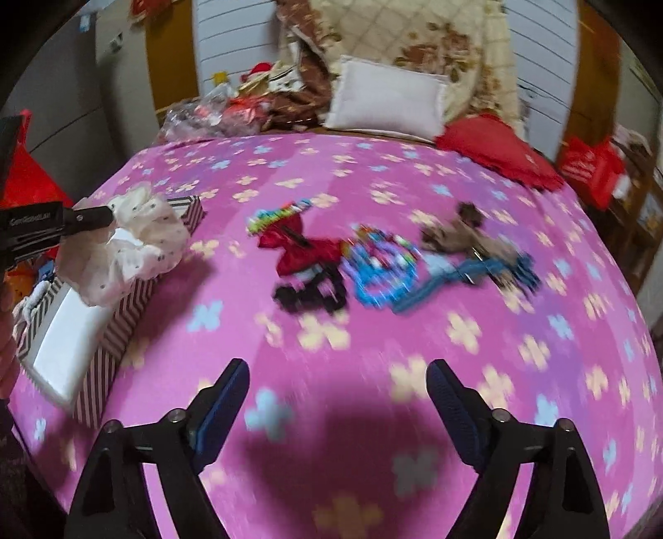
From the camera's viewpoint, the closer of the surface at column 215, row 220 and the surface at column 377, row 418 is the surface at column 377, row 418.
The range from the camera to the surface at column 534, row 251 is 31 cm.
The surface at column 144, row 319 and the surface at column 215, row 220 sit about 18 cm from each other.
